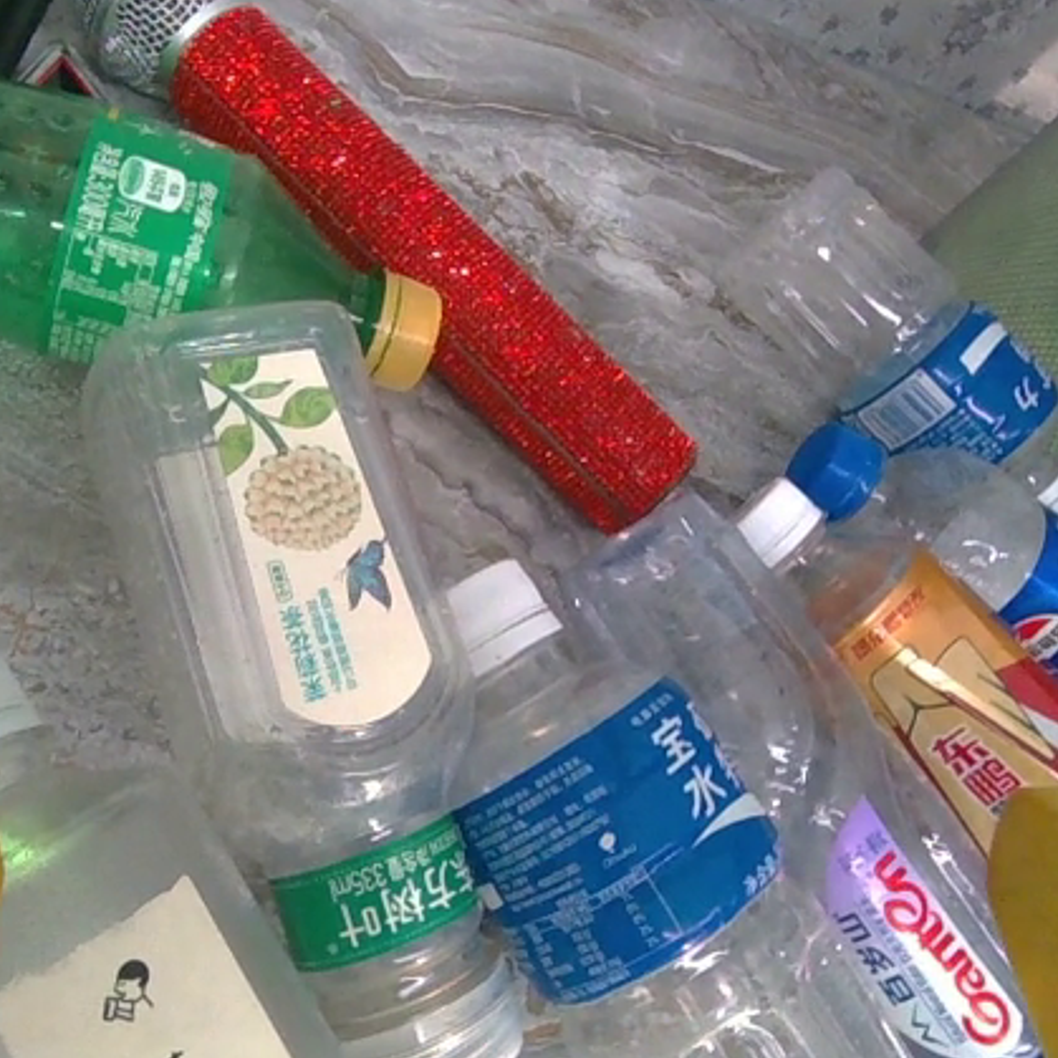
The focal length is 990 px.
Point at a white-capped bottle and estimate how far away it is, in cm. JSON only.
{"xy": [650, 912], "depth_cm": 19.5}
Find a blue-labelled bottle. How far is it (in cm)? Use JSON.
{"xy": [920, 364], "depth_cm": 34.4}
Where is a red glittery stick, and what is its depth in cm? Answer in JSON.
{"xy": [516, 357], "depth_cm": 28.2}
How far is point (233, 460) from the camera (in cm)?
19.3
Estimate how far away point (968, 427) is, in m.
0.342
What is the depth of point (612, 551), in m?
0.261
